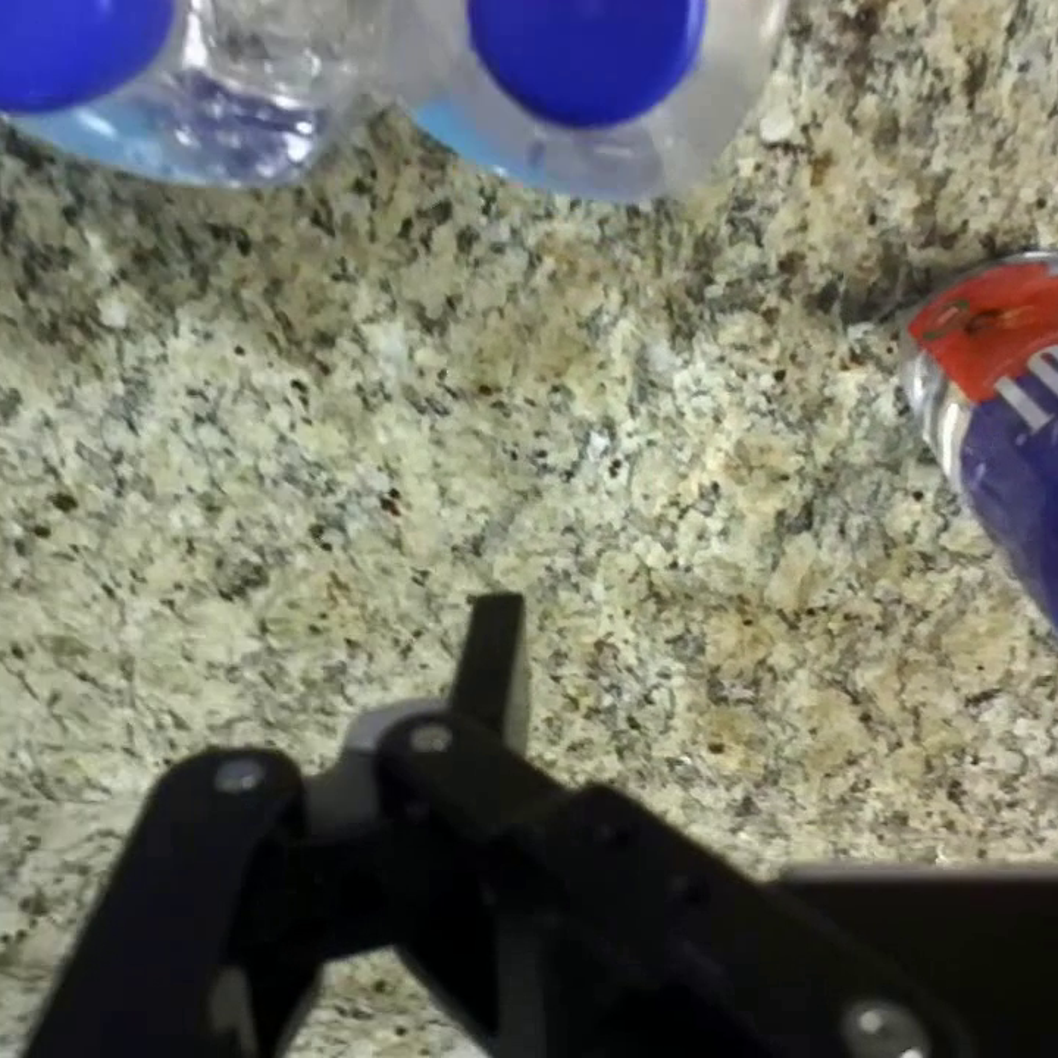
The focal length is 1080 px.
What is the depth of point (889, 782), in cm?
42.5
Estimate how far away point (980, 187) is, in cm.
31.7
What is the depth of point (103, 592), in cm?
37.4
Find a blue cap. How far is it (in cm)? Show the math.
Location: (588, 60)
Endpoints: (484, 64), (692, 64)
Size in the image = 692 − 484 = 208 px
Actual size ≈ 2.5 cm
Depth = focal length × actual size / size in the image = 1080 × 2.5 / 208 = 13.0 cm
